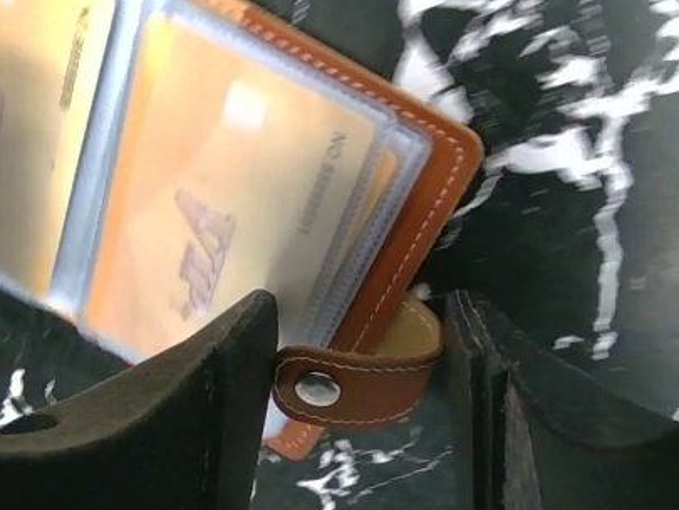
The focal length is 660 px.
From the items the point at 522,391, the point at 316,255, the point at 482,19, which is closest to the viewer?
the point at 522,391

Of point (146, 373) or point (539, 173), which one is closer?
point (146, 373)

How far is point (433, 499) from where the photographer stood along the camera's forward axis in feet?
0.583

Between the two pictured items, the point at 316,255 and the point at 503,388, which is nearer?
the point at 503,388

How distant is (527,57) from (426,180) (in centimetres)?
3.1

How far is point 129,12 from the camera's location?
139 millimetres

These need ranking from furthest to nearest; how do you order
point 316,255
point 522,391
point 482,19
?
1. point 316,255
2. point 482,19
3. point 522,391

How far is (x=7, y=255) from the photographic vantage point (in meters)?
0.179

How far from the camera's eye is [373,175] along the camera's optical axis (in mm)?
135

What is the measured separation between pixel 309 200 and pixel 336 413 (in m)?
0.046

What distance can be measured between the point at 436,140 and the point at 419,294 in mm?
39

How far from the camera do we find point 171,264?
0.161 meters

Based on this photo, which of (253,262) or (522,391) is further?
(253,262)

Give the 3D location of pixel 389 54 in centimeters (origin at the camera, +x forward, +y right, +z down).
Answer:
(13.4, 1.0, -4.1)

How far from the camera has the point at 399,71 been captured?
0.441 ft

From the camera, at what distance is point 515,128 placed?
5.15 inches

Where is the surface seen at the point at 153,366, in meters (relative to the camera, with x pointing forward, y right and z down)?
(0.099, -0.027, 0.016)

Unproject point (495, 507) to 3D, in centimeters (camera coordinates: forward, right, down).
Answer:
(9.5, 2.3, 3.6)

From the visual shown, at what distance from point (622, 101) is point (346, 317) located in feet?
0.246

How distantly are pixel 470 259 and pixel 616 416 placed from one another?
0.243 feet

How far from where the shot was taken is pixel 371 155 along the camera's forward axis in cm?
13.4

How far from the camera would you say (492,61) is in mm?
127

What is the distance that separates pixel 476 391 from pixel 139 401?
52 mm
